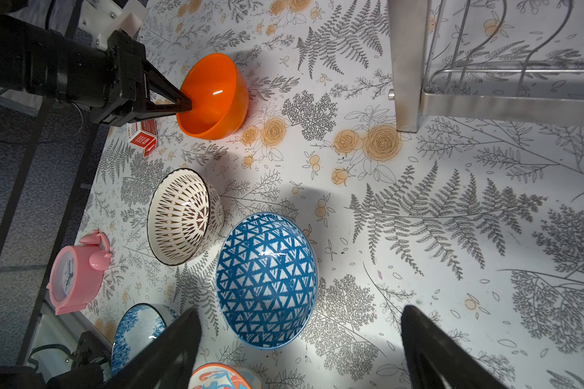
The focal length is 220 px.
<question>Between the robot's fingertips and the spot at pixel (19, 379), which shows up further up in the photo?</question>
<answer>The robot's fingertips</answer>
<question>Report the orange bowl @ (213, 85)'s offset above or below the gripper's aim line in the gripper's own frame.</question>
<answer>2.9 in up</answer>
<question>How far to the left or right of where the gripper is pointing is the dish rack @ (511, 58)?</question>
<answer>7.7 in to the right</answer>
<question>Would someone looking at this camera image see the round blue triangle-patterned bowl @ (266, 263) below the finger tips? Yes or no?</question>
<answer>No</answer>
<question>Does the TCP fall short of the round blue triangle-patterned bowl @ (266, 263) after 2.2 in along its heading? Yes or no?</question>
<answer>Yes</answer>
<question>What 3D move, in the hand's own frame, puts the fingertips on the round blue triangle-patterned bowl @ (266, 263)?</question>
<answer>1.6 in to the left, then 3.9 in down, then 5.4 in forward</answer>
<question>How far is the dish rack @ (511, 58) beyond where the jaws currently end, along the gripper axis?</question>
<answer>6.9 in</answer>
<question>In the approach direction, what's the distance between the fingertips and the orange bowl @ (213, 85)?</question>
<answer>11.8 in</answer>
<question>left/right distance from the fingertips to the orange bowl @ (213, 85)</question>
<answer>5.1 in to the left</answer>
